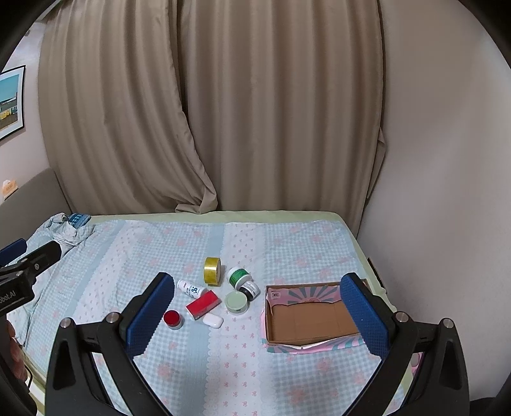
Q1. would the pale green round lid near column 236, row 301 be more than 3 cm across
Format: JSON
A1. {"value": true}

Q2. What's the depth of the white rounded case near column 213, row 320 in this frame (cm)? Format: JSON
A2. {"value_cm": 51.9}

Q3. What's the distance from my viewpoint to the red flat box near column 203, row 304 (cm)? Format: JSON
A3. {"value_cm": 54.7}

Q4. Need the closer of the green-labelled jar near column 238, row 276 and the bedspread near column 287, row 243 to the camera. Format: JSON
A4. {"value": "green-labelled jar"}

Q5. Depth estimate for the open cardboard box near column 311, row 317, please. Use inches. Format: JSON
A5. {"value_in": 20.2}

